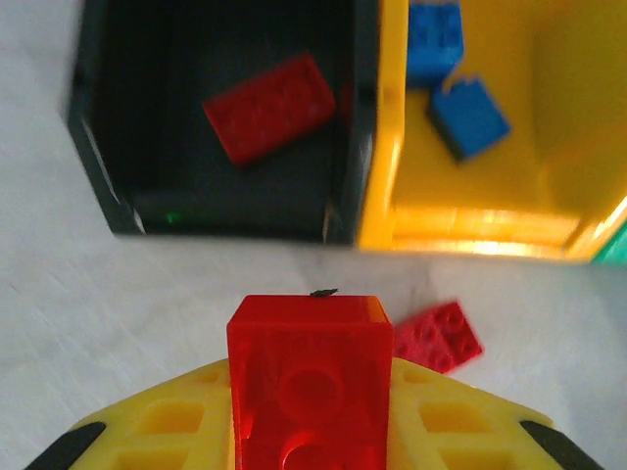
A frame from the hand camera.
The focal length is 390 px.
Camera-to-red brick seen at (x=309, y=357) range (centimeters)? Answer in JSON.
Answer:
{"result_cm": 7.0}
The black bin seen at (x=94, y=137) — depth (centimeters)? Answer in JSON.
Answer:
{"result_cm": 15.2}
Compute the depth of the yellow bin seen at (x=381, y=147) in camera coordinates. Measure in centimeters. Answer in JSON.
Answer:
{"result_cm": 15.1}
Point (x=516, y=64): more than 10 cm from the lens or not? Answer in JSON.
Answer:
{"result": true}
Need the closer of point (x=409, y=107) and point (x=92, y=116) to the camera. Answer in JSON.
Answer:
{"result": "point (x=92, y=116)"}
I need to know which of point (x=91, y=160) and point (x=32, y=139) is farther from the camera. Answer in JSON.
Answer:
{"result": "point (x=32, y=139)"}
